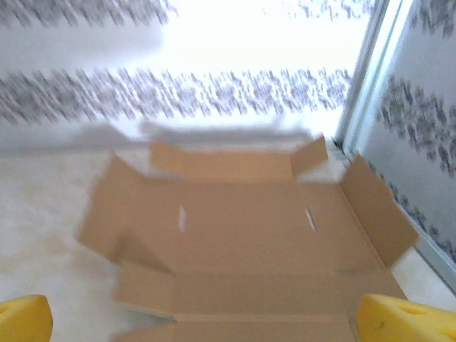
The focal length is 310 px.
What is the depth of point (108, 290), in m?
0.279
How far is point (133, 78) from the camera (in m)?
0.453
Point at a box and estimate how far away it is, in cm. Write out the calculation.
Position in the image: (261, 260)
Endpoints: (111, 260), (398, 257)
Size in pixels = sqrt((398 - 111)^2 + (260 - 257)^2) = 287 px
True size ≈ 27.4 cm
Distance = focal length * true size / size in pixels = 310 * 27.4 / 287 = 29.6 cm
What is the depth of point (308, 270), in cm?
29.8
